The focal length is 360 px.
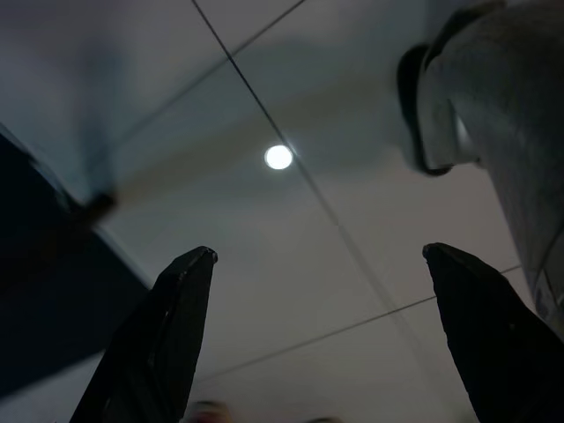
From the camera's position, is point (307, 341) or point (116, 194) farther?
point (307, 341)

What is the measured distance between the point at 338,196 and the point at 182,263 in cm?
53.3

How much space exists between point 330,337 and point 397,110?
0.486m

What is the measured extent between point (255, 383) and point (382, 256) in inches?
18.17

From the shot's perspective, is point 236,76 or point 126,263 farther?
point 126,263

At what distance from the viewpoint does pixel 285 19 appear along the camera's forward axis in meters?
0.505

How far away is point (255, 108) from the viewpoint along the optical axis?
0.566 m

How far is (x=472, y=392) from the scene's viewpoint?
0.085 metres

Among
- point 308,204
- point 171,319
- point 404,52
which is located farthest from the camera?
point 308,204

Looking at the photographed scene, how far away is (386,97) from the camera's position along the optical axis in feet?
1.740

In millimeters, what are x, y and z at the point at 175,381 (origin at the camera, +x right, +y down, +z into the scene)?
(-24, 37, 77)

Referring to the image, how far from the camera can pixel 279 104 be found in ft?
1.831

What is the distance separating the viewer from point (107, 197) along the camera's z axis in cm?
66.0

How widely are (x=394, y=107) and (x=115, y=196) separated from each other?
0.508m

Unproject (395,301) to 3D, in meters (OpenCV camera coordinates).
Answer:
(0.212, 0.176, 0.693)

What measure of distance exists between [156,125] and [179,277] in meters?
0.568

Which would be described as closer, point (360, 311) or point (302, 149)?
point (302, 149)

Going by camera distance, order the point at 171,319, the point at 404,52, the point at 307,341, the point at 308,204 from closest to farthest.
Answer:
the point at 171,319 → the point at 404,52 → the point at 308,204 → the point at 307,341

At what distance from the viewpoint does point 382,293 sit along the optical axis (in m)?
0.688

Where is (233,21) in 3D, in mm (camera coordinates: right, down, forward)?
(-76, -273, 515)

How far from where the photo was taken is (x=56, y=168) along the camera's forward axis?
0.641 m

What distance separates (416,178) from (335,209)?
0.464 feet

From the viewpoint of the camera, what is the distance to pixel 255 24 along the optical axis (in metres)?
0.513
